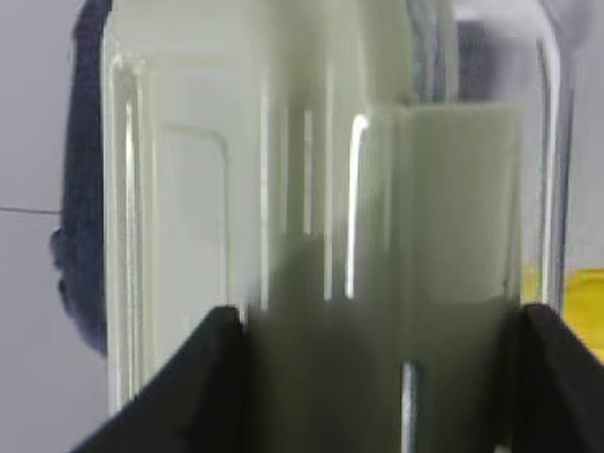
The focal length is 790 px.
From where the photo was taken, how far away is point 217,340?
104 mm

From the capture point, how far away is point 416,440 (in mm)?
97

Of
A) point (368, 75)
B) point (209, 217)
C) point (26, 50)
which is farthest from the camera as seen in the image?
point (26, 50)

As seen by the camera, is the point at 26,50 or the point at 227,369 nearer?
the point at 227,369

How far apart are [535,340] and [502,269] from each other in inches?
0.42

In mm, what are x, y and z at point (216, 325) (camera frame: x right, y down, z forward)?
(-11, 13, 109)

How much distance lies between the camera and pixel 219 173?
0.385 feet

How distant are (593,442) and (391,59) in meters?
0.05

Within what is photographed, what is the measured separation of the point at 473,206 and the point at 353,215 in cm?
1.5

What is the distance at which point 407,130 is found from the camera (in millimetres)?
90

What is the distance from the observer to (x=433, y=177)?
0.09m

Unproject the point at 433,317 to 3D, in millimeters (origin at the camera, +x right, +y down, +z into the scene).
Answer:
(16, 11, 95)

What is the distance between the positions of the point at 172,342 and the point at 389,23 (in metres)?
0.07

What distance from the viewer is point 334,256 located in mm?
97

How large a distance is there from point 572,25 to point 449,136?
0.31m

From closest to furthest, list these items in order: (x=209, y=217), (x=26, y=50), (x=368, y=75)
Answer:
(x=368, y=75), (x=209, y=217), (x=26, y=50)

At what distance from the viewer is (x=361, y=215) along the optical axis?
0.09 meters

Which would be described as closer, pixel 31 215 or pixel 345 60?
pixel 345 60

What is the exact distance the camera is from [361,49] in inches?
3.64

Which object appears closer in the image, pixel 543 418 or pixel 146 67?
pixel 543 418

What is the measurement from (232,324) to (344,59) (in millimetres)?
39

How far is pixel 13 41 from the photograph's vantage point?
3.308 ft

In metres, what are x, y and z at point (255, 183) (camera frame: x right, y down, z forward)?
(-0.006, -0.006, 0.104)
